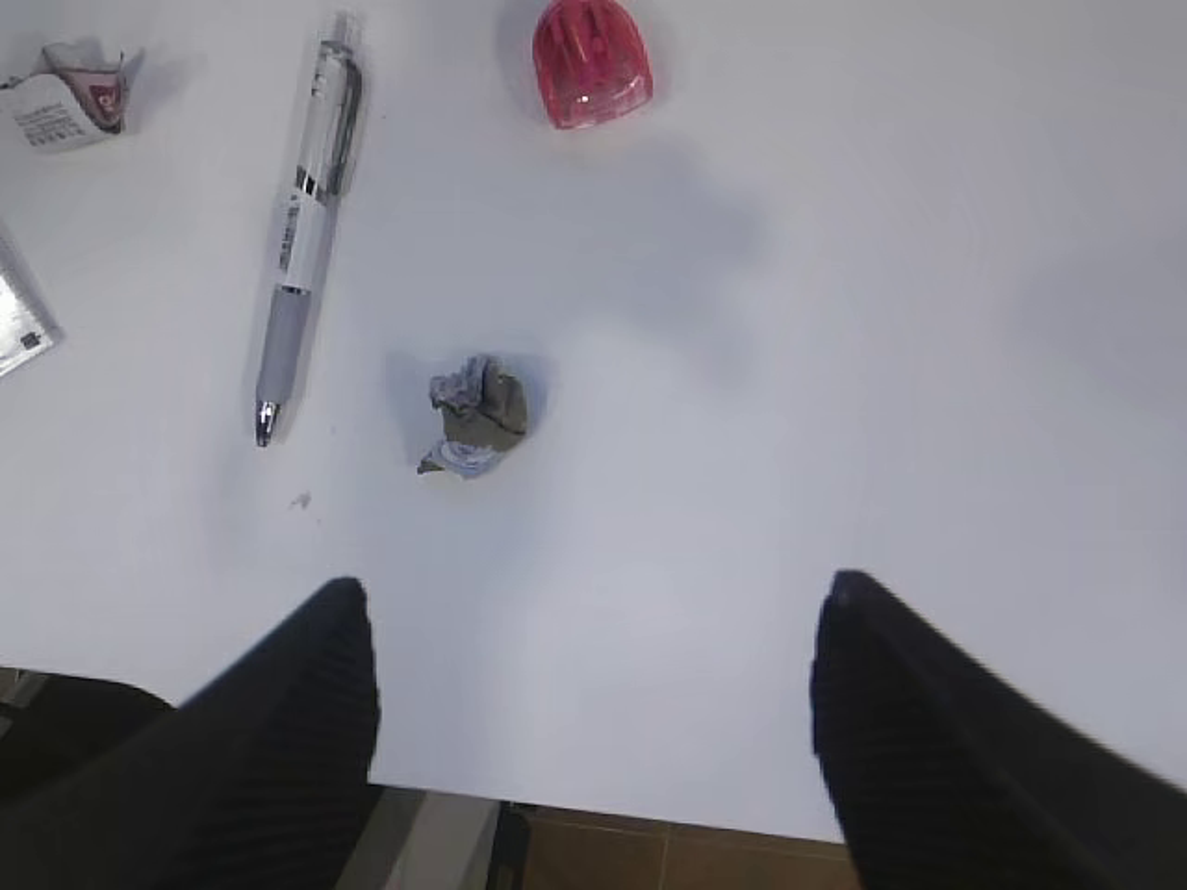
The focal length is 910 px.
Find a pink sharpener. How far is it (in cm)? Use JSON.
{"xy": [594, 60], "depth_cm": 30.2}
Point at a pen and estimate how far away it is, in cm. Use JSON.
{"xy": [305, 241], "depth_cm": 31.1}
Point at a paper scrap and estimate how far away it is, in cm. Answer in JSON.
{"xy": [479, 416], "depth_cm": 29.7}
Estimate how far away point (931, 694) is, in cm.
8.7
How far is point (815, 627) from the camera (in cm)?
32.4
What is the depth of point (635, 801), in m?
0.328
